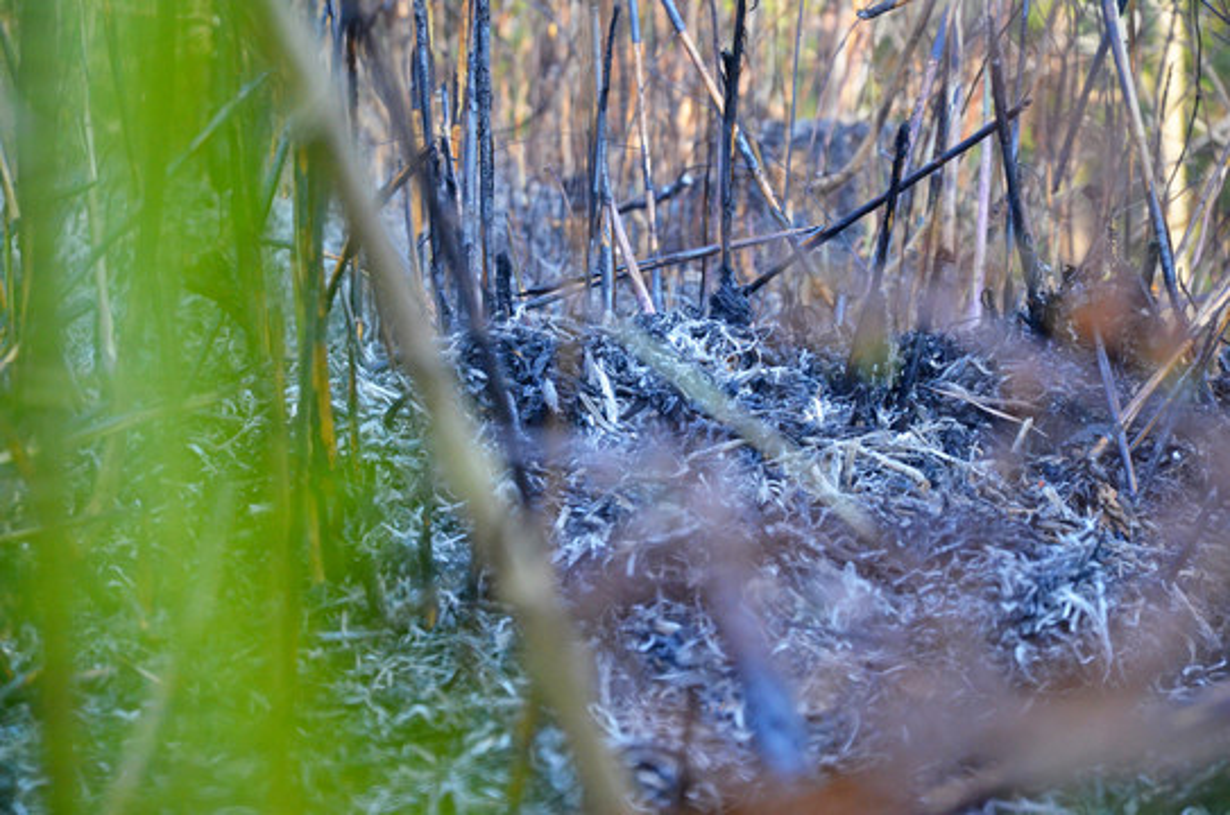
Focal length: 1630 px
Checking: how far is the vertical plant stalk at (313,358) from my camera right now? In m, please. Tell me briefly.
The camera is 1.53 meters from the vertical plant stalk at (313,358).
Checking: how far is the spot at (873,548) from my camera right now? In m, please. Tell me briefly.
The camera is 1.68 meters from the spot at (873,548).
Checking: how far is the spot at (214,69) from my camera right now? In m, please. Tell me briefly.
The camera is 1.42 meters from the spot at (214,69).
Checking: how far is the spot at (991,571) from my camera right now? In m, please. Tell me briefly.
The camera is 1.63 meters from the spot at (991,571).
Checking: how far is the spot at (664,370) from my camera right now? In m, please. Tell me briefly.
The camera is 1.90 meters from the spot at (664,370).
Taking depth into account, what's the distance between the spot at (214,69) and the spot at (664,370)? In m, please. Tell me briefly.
Around 0.68 meters.
